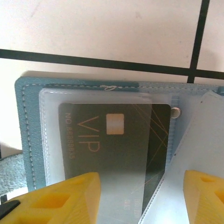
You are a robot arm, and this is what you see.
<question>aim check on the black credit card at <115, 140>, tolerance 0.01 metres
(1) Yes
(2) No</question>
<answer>(2) No</answer>
